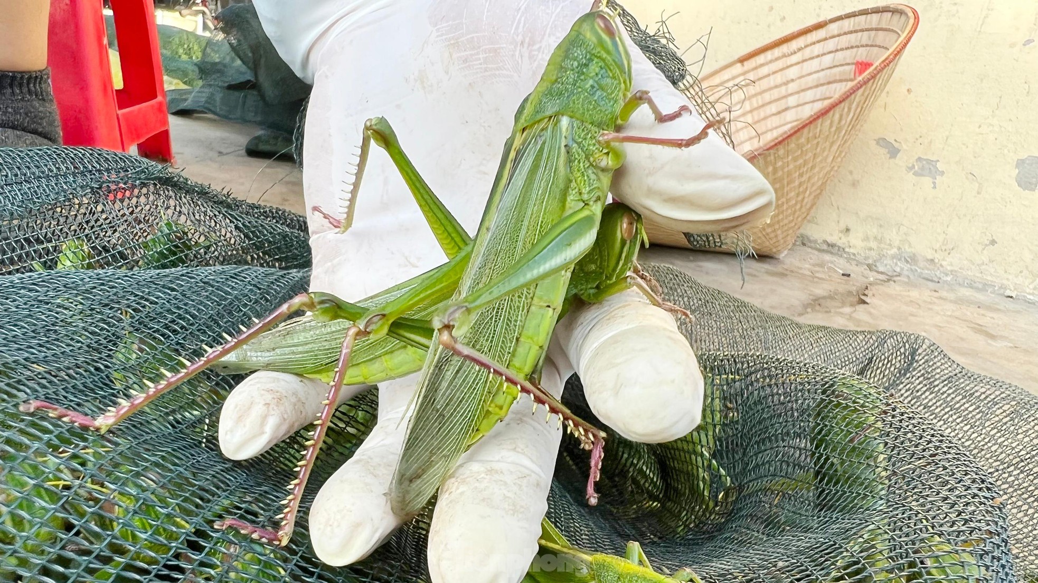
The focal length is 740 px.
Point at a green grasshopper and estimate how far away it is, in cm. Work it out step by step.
Pixel: (593, 564)
Opposite edges: (537, 556), (701, 581)
Size in the image = √((701 - 537)² + (581 - 556)²) = 166 px
Physical size ≈ 3.0 cm
Depth = focal length × physical size / size in the image = 740 × 3.0 / 166 = 13.4 cm
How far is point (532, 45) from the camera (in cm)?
18.6
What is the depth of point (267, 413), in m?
0.15
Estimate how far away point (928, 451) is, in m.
0.16
